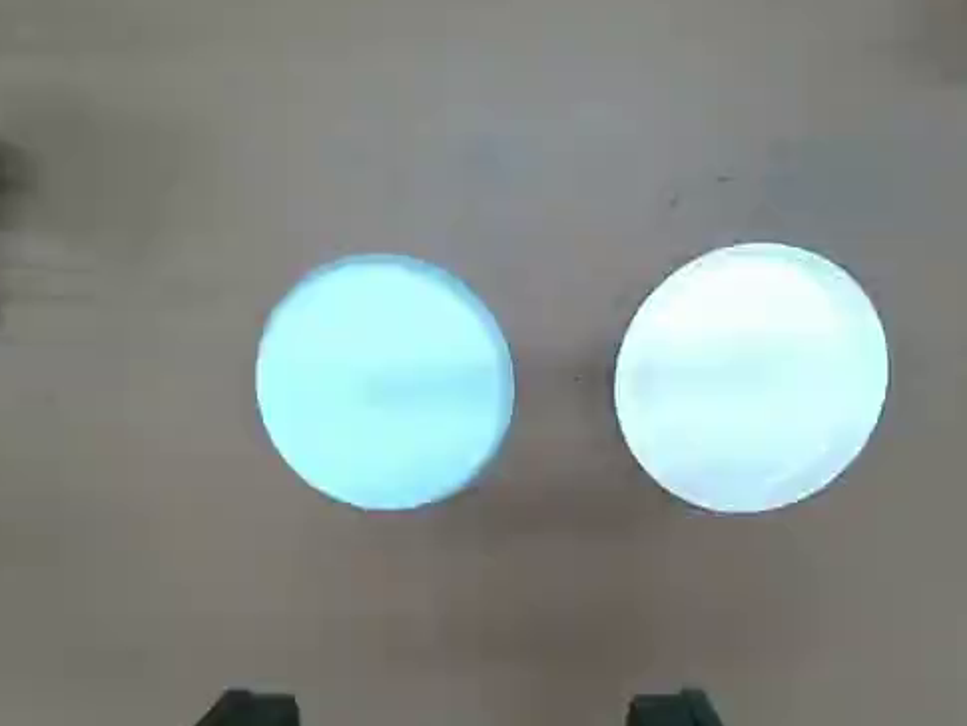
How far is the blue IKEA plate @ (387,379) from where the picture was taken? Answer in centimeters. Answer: ~51.4 centimeters.
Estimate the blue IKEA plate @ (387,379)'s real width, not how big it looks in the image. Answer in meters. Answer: ~0.174 meters.
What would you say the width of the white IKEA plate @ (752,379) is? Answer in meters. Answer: ~0.182 meters.
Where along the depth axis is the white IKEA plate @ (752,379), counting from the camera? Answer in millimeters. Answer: ~522 millimeters.
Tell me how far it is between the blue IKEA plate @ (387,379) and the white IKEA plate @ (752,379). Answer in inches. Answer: ~9.7 inches.
